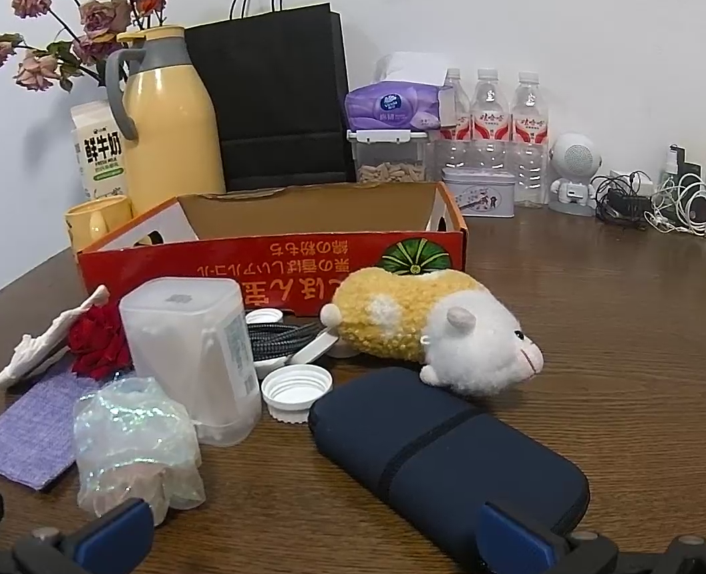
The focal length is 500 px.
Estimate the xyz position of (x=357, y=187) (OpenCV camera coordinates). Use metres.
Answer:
(0.006, -0.117, 0.575)

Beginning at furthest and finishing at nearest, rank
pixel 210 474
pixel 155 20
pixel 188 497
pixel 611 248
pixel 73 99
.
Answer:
pixel 73 99 → pixel 155 20 → pixel 611 248 → pixel 210 474 → pixel 188 497

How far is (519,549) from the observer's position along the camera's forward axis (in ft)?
0.324

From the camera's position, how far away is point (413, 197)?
573 millimetres

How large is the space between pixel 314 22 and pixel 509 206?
0.384 metres

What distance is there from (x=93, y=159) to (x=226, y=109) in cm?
22.2

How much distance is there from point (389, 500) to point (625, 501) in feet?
0.386

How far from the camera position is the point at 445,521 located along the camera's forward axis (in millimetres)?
175

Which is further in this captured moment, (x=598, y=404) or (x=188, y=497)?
(x=598, y=404)

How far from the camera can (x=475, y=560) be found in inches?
6.46

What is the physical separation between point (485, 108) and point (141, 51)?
51.0 centimetres

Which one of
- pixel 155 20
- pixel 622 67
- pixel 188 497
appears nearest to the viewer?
pixel 188 497

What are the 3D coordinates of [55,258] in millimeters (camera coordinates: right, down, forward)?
(-464, -65, 686)

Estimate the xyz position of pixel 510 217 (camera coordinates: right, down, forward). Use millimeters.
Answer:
(229, -108, 701)

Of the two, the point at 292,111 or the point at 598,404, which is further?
the point at 292,111

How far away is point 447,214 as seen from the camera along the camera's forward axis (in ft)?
1.481

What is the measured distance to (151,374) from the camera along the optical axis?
0.800 feet

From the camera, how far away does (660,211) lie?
711 mm

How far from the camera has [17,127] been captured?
2.850 feet

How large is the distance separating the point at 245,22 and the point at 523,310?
585mm

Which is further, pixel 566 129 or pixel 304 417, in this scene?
pixel 566 129

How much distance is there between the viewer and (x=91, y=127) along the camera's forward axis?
0.678 metres
